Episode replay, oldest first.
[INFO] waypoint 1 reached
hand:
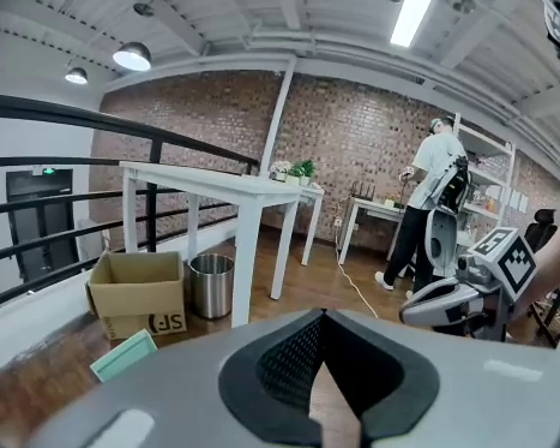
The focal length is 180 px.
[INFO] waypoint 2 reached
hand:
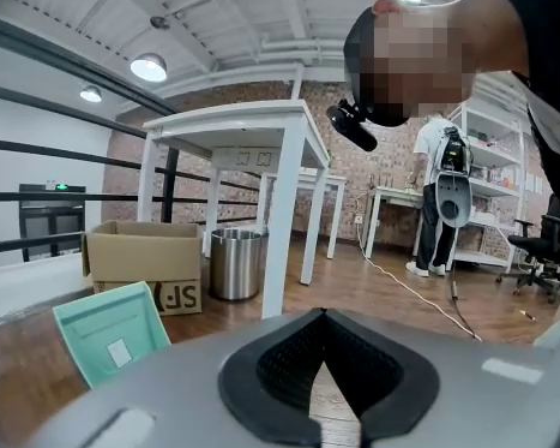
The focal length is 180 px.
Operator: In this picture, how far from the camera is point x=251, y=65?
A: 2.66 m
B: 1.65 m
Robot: A
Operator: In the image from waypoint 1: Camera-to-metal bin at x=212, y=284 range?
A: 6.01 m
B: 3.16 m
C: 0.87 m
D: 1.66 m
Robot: C
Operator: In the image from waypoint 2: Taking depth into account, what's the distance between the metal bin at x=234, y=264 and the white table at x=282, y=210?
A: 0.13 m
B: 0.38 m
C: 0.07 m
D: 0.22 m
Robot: B
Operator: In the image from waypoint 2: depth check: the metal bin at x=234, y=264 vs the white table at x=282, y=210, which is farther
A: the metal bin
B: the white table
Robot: A
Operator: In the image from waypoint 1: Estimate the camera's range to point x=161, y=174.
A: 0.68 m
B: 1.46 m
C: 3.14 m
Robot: A
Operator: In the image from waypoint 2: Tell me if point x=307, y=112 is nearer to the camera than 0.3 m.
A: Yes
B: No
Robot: B
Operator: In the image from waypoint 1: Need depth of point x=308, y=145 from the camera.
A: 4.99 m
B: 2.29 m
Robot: B
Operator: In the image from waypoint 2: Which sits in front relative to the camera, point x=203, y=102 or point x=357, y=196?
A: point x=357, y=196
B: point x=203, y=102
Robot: A
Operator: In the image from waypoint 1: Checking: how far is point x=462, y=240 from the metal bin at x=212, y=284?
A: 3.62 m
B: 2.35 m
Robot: B
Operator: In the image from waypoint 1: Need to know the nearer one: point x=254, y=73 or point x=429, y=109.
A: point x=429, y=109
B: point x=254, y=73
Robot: A
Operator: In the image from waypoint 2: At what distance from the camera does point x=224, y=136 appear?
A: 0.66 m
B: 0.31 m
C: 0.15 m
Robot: A
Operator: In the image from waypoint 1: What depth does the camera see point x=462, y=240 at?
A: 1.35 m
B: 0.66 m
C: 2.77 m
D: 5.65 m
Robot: A
